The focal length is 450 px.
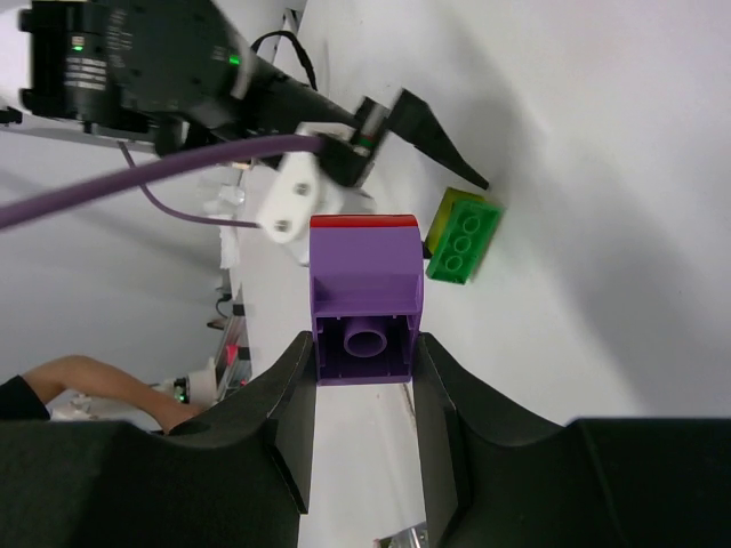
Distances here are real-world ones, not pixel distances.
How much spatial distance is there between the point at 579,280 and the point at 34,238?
137.2cm

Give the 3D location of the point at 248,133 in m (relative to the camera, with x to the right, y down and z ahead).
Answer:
(-0.076, -0.090, 0.273)

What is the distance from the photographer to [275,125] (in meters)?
0.265

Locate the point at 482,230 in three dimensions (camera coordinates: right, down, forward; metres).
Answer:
(0.080, -0.037, 0.331)

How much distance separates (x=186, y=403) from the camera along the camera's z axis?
112.7 centimetres

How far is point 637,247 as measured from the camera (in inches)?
9.20

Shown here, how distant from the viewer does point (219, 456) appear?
2.04 inches

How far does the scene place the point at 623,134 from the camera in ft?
0.797

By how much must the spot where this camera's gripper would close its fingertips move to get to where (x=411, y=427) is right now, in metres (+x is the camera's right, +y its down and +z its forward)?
(0.037, 0.113, 0.259)

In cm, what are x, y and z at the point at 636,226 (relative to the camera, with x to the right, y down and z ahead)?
(13.8, -2.8, 23.5)

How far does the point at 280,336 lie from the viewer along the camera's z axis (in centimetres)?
76.6

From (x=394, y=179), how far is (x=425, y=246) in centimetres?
13.4

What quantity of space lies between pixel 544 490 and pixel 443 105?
385 millimetres

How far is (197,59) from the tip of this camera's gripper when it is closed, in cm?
15.2

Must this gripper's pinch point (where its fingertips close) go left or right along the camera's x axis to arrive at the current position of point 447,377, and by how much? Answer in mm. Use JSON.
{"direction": "right", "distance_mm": 20}

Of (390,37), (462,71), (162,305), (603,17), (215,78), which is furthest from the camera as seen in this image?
(162,305)

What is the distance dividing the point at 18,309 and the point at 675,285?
163.4cm

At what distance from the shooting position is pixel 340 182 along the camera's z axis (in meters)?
0.197

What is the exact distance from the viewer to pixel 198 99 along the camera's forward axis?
20.5cm

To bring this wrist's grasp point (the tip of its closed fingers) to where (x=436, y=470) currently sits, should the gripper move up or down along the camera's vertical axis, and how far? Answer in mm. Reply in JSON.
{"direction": "down", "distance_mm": 20}

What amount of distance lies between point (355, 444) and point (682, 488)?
503mm

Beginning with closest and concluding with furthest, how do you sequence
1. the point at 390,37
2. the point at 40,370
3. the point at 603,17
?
the point at 603,17 < the point at 390,37 < the point at 40,370

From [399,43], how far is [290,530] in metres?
0.472

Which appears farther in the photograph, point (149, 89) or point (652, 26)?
point (652, 26)

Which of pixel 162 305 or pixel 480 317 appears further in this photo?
pixel 162 305

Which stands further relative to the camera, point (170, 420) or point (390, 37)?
point (170, 420)

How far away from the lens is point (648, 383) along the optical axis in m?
0.227
